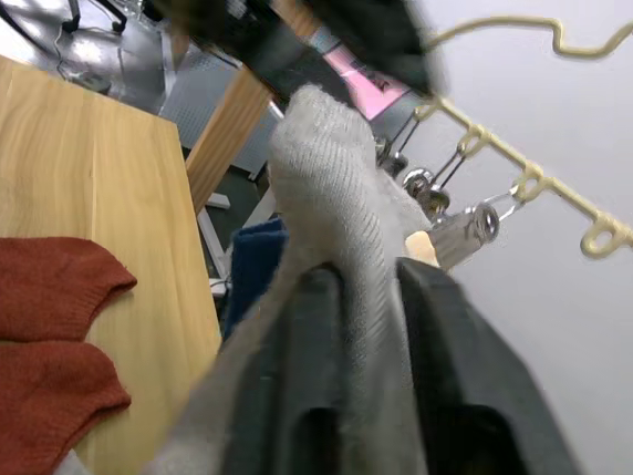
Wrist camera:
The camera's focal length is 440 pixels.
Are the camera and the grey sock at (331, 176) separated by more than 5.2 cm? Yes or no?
yes

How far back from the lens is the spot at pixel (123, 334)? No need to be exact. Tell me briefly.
About 32 cm.

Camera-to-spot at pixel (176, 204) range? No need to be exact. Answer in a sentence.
I'd say 46 cm.

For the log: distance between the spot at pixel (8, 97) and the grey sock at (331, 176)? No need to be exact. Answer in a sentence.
My estimate is 45 cm.

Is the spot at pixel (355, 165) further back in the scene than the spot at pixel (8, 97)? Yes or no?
no

